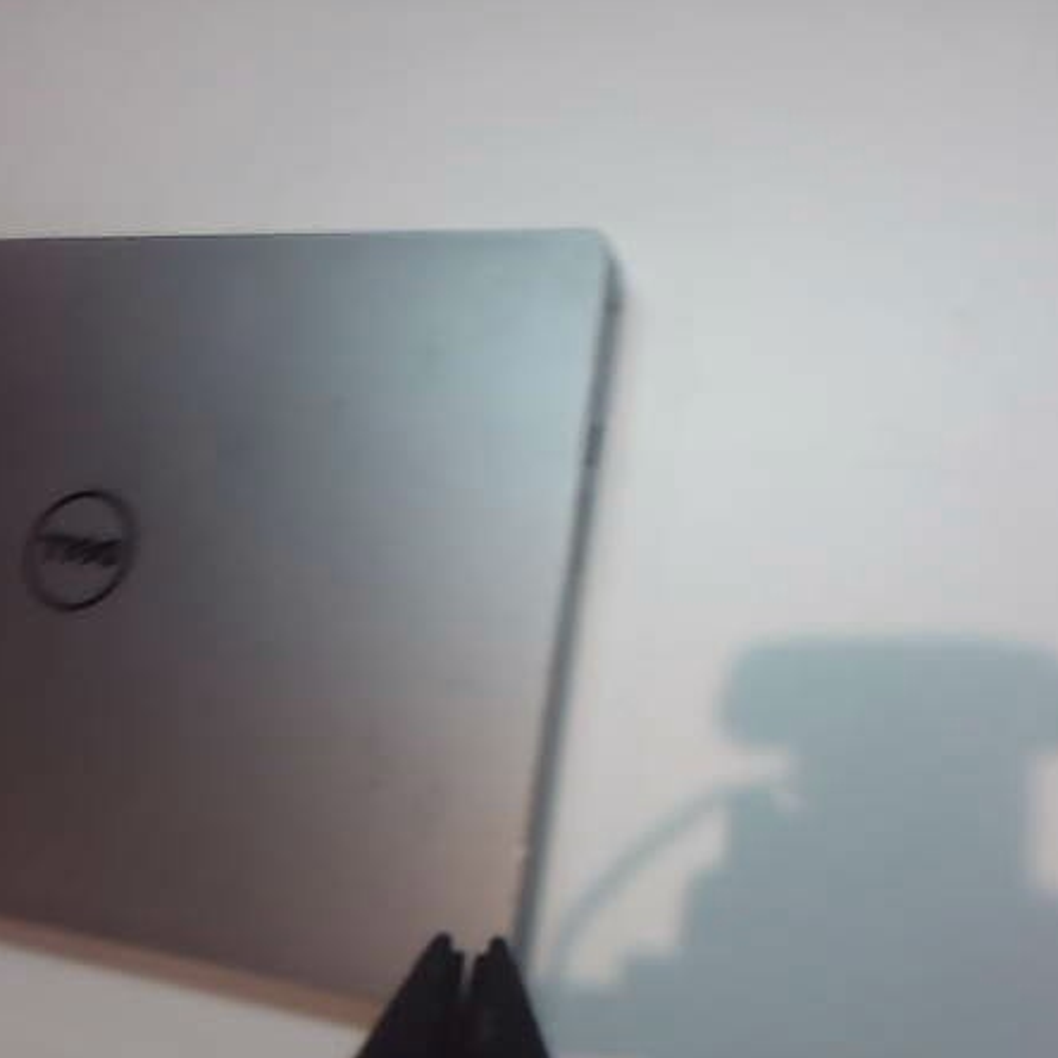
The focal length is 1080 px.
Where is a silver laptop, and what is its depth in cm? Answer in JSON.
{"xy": [222, 511], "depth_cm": 33.5}
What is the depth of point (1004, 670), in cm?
27.9
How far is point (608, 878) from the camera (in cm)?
29.3
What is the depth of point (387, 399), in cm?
32.9
